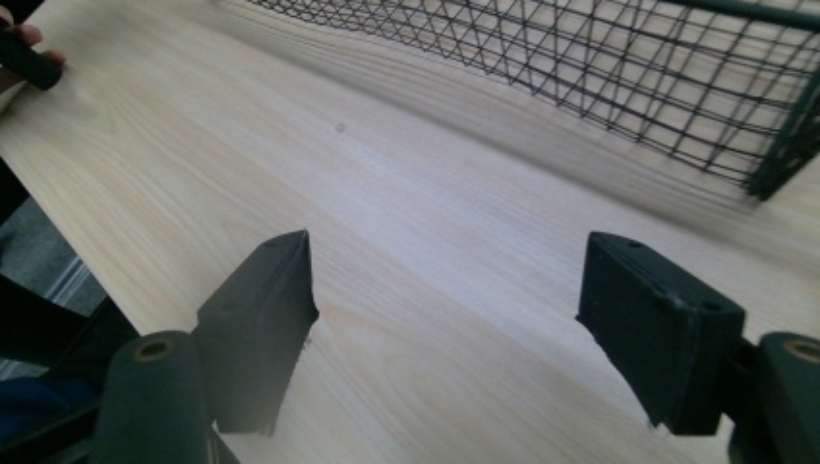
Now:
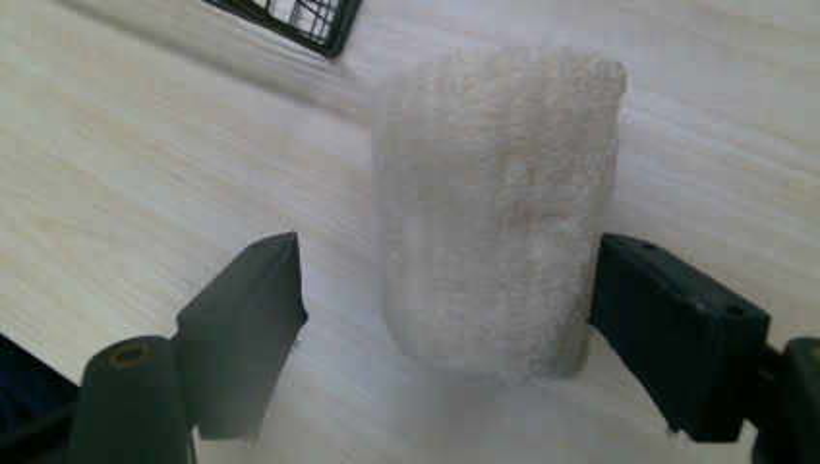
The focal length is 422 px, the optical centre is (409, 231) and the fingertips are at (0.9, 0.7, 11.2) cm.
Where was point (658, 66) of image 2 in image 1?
out of view
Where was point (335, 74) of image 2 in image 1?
[757, 218]
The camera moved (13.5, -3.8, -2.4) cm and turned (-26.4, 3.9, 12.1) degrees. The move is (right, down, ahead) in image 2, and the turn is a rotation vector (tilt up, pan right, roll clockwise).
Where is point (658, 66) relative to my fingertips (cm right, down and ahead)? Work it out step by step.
In image 1: out of view, so can't triangulate
Depth ≈ 13.4 cm
Right of the camera = (x - centre x) * depth / focal length = (658 - 409) * 13.4 / 422 = 7.9 cm
Down from the camera = (y - centre y) * depth / focal length = (66 - 231) * 13.4 / 422 = -5.2 cm
Offset = (right, down, depth) - fingertips = (7.9, -5.2, 13.4) - (0.9, 0.7, 11.2) = (7.0, -5.9, 2.2) cm
Is that point where the fingertips would close? no
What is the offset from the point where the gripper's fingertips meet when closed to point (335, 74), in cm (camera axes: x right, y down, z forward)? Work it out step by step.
In image 1: (757, 218)
Lens distortion: small
With the camera's turn undone = (757, 218) rotated by (26.4, -3.9, -12.1) degrees = (733, -71)
Shift in x = 733 - 335 = 398 px
Pixels from centre = 733 - 409 = 324 px
Depth = (focal length * move right - pixels from centre * move ahead) / shift = (422 * 13.5 - 324 * (-2.4)) / 398 = (5697 - (-777.6)) / 398 = 6474.6 / 398 = 16.3 cm
Right of the camera = (x - centre x) * depth / focal length = (335 - 409) * 16.3 / 422 = -2.9 cm
Down from the camera = (y - centre y) * depth / focal length = (74 - 231) * 16.3 / 422 = -6.1 cm
Offset = (right, down, depth) - fingertips = (-2.9, -6.1, 16.3) - (0.9, 0.7, 11.2) = (-3.8, -6.8, 5.1) cm
Is that point where the fingertips would close? no
